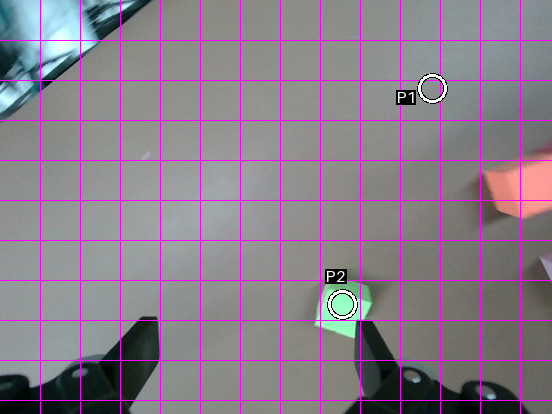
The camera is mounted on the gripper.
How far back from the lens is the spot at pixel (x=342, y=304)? 0.459m.
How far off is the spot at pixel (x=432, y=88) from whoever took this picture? 0.447m.
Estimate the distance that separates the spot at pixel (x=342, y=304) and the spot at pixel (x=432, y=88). 0.316m.
